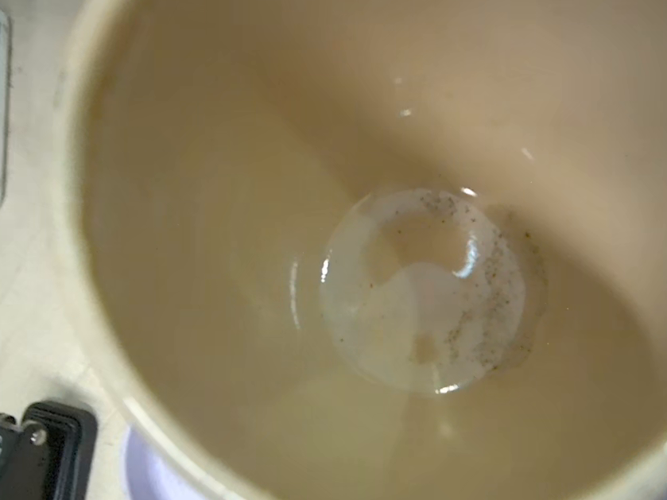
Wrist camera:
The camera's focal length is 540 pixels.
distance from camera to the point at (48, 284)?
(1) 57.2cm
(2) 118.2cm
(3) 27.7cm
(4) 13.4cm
3
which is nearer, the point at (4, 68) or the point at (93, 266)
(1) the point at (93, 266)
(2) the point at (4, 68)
1
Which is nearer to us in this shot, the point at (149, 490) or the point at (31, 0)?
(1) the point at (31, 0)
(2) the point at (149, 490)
2
